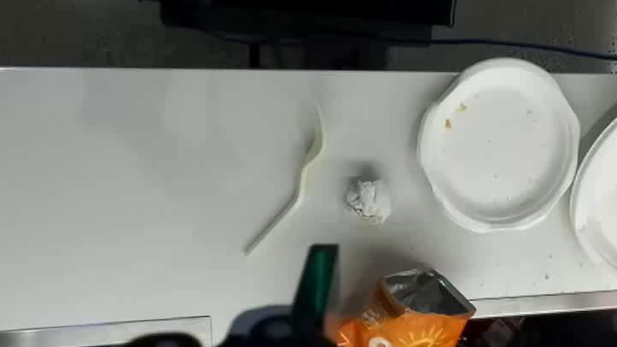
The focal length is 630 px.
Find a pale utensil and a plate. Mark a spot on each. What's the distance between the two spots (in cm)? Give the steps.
Pale utensil: pixel (320, 136), depth ≈ 51.5 cm
Plate: pixel (498, 138), depth ≈ 55.0 cm
Gap across the image ≈ 15.3 cm
Depth gap = 55.0 - 51.5 = 3.5 cm
Straight-line distance = √(gap across the image² + depth gap²) = √(15.3² + 3.5²) = 15.7 cm
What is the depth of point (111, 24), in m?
1.277
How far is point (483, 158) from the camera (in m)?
0.550
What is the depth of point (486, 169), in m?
0.552
